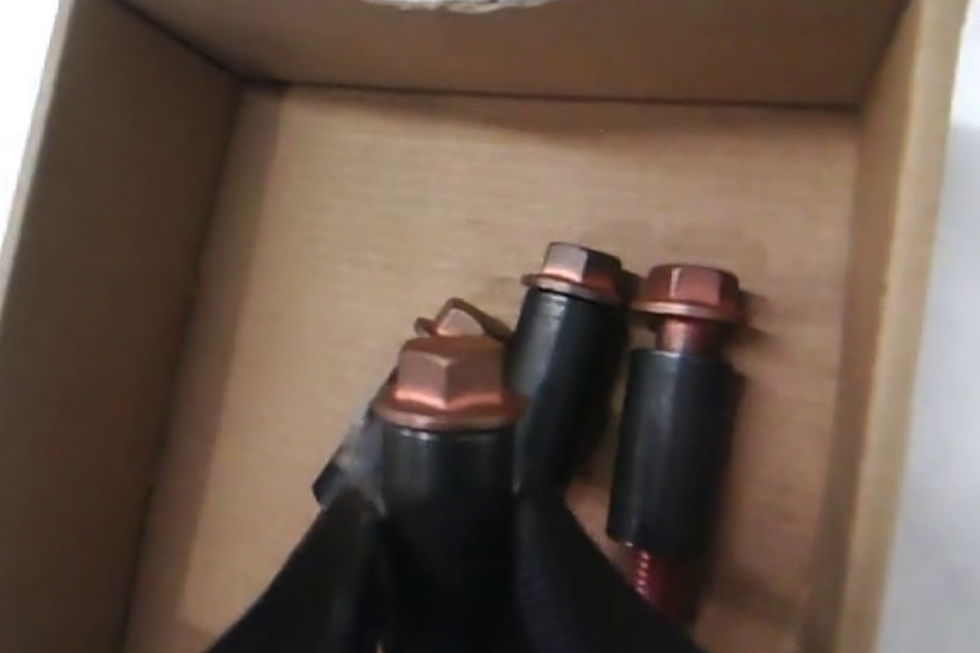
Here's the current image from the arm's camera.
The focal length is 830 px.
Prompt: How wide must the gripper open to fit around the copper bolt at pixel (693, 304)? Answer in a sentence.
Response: The width of the copper bolt at pixel (693, 304) is 0.7 inches.

